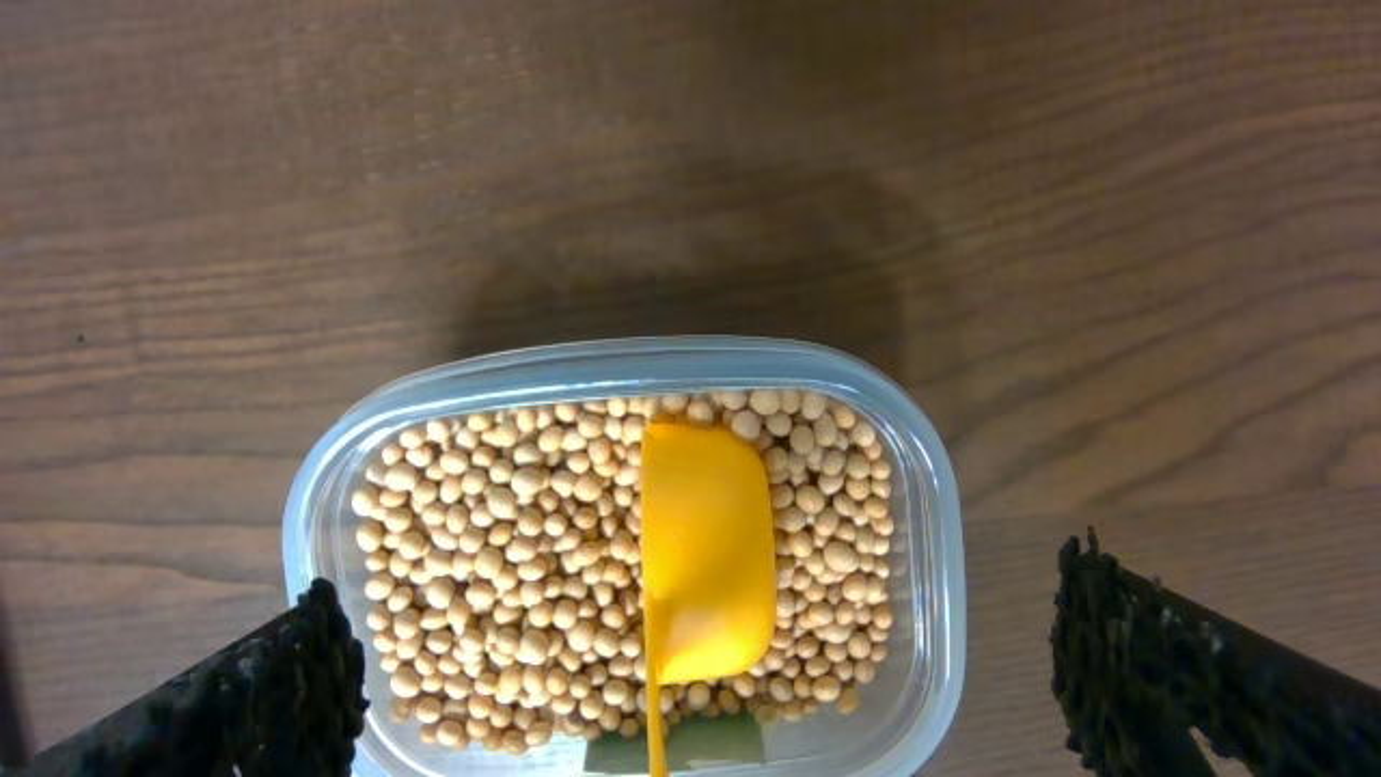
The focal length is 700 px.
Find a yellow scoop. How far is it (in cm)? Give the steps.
Pixel: (706, 506)
Endpoints: (644, 600), (773, 600)
Apparent span = 773 − 644 = 129 px
True span ≈ 3.1 cm
Depth = focal length × true span / apparent span = 700 × 3.1 / 129 = 16.8 cm
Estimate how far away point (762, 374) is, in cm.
16.1
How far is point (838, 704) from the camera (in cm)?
18.7
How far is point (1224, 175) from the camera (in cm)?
22.0
